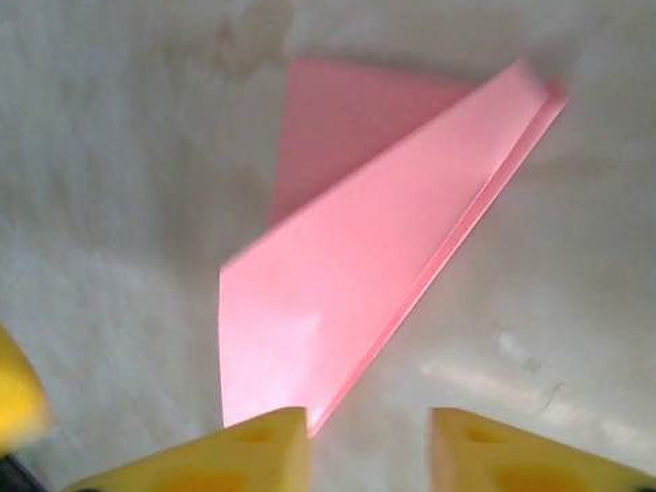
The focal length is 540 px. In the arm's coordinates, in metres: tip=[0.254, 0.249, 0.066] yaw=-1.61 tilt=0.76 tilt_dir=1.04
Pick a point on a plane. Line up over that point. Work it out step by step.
Plane: at (367, 254)
Spot straight below the gripper: (512, 349)
Offset right in the image ≈ -0.041 m
Offset up in the image ≈ 0.021 m
Image right, in the arm's axes = (cos(yaw), sin(yaw)) = (cos(-1.61), sin(-1.61)) = (-0.039, -0.999)
Image up, in the arm's axes = (-sin(yaw), cos(yaw)) = (0.999, -0.039)
Move = offset right × image right + offset up × image up = -0.041 × (-0.039, -0.999) + 0.021 × (0.999, -0.039) = (0.023, 0.040) m
Target = tip + move = (0.254, 0.249) + (0.023, 0.040) = (0.277, 0.289) m
Length of the move = √(0.023² + 0.040²) = 0.046 m
Lined up to begin with (within 0.02 m)? 0.046 ≥ 0.02, so no
